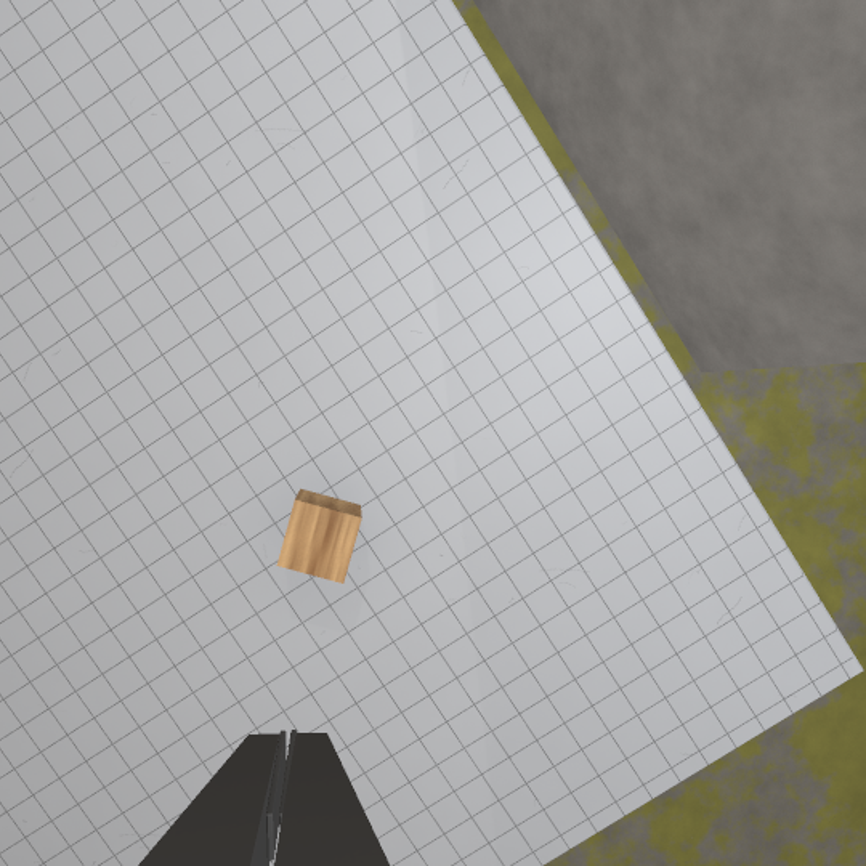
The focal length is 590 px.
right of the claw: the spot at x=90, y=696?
No
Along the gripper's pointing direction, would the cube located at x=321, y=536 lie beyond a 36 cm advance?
No
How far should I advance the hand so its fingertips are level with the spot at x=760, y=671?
Approximately 18.1 cm
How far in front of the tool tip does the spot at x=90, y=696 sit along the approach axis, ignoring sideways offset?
Approximately 18.6 cm
